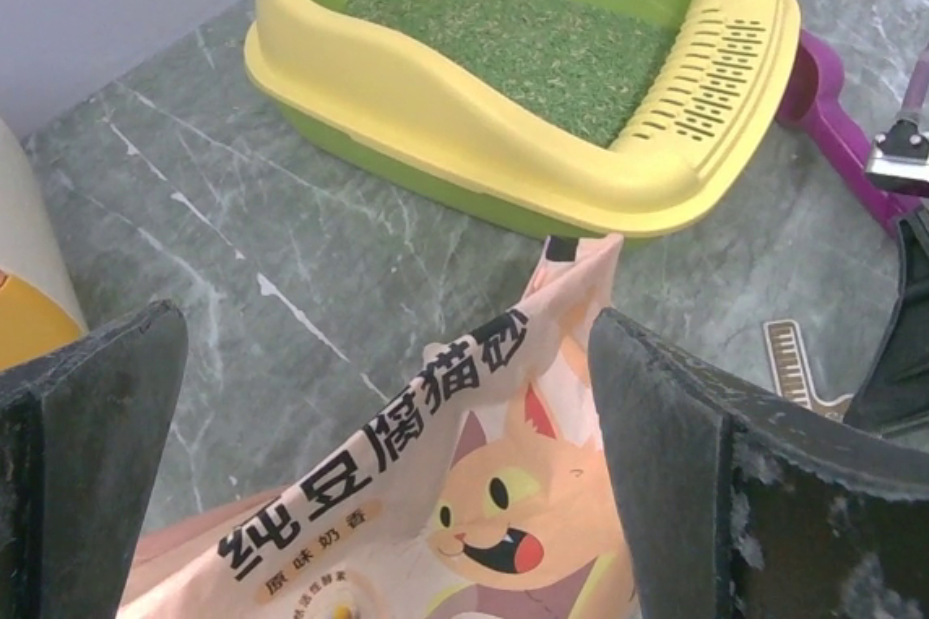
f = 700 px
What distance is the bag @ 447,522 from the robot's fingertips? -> 0.181 m
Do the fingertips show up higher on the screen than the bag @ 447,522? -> yes
